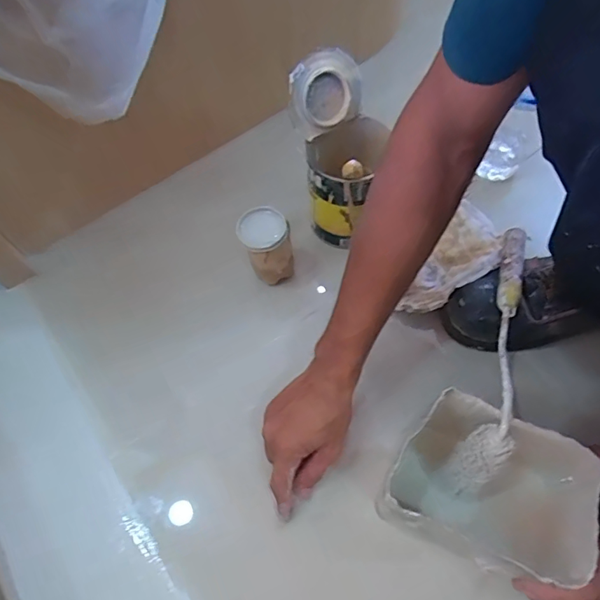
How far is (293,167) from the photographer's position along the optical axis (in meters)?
0.721

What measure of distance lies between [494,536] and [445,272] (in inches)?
11.53

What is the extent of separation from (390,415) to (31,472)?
42.0cm

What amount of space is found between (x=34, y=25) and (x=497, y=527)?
2.184 ft

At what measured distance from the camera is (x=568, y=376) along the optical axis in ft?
1.772

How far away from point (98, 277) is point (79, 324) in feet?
0.233

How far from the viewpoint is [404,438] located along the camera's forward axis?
517 mm

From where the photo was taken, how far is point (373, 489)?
49.0 centimetres

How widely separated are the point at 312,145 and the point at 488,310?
0.906 feet

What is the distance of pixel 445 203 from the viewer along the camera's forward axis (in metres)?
0.408

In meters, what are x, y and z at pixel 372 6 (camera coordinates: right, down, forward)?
(0.115, -0.456, 0.760)

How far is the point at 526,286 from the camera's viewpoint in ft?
1.707

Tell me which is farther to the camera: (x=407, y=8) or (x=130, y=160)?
(x=407, y=8)

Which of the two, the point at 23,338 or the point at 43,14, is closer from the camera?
the point at 43,14

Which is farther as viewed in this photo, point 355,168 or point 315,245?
point 315,245

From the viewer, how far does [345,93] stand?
0.545 metres

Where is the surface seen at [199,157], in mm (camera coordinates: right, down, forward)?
(-151, -213, 727)

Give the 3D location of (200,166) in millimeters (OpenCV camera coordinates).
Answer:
(-149, -200, 725)

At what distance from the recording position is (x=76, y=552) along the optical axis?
1.596ft

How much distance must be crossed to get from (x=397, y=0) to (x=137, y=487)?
819 mm

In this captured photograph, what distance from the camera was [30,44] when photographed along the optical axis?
476 millimetres

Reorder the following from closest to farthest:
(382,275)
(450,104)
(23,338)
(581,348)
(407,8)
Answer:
(450,104) < (382,275) < (581,348) < (23,338) < (407,8)

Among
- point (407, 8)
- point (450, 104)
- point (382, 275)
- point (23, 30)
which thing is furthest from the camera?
point (407, 8)
